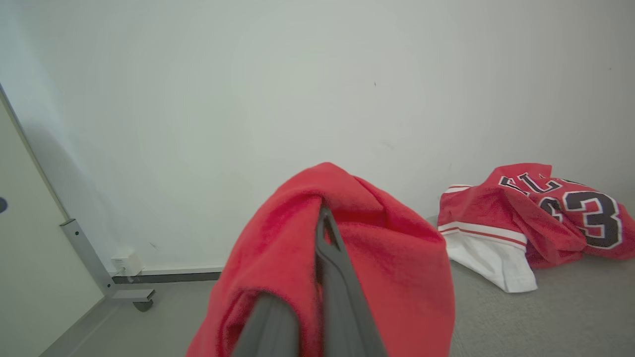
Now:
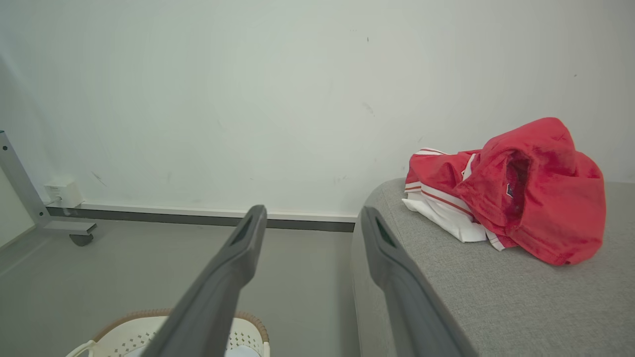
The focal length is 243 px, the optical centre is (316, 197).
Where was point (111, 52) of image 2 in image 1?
[155, 140]
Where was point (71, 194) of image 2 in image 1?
[133, 263]
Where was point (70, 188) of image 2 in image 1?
[132, 258]
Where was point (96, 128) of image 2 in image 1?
[149, 204]
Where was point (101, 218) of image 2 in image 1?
[160, 282]
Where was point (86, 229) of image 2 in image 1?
[146, 296]
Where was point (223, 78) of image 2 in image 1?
[249, 145]
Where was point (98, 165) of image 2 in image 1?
[153, 235]
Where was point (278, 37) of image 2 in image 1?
[291, 101]
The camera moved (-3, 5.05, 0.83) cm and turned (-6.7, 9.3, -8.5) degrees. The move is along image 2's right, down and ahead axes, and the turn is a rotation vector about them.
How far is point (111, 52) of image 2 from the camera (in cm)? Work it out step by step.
In image 1: (155, 140)
Lens distortion: too large to triangulate
Depth by eye ~ 62.7 cm
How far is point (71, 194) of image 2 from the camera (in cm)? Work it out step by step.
In image 1: (133, 263)
Lens distortion: too large to triangulate
Depth by eye ~ 82.9 cm
